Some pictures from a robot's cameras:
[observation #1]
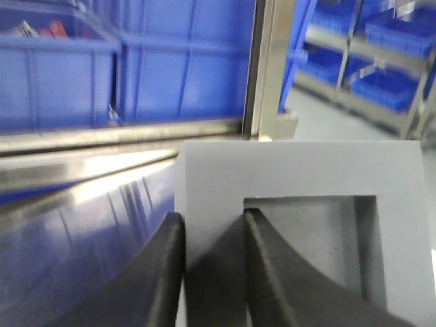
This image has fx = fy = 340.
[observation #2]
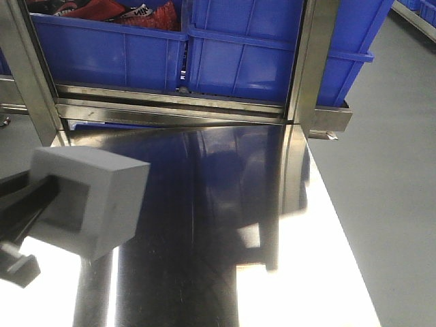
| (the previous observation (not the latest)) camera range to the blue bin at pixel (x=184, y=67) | 68 cm |
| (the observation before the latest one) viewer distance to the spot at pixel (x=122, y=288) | 7 cm |
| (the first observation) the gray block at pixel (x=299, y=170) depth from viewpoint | 11 cm |
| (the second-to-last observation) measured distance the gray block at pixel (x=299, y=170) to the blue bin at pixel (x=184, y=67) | 60 cm |
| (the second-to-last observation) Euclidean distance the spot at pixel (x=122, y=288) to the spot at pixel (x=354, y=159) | 8 cm |
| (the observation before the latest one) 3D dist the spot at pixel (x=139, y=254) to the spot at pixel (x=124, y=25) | 59 cm |
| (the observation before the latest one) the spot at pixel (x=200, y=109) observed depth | 75 cm |
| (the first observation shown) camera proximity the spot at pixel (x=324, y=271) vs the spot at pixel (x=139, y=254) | the spot at pixel (x=139, y=254) |
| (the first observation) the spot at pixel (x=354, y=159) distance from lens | 12 cm |
